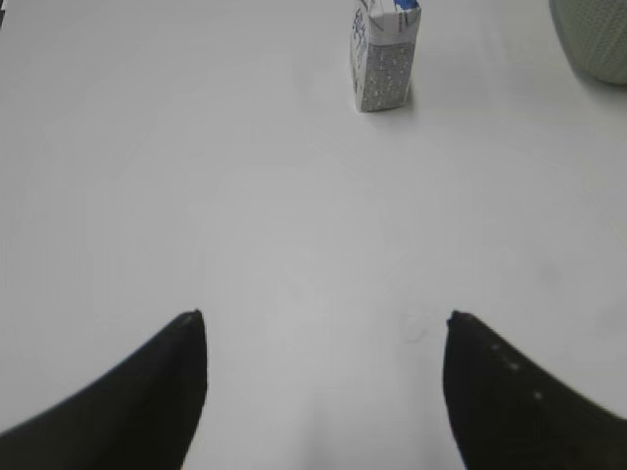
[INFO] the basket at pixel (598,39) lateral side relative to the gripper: Right
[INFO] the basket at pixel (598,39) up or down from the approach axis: Up
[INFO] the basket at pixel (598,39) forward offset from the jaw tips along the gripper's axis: 30.5 centimetres
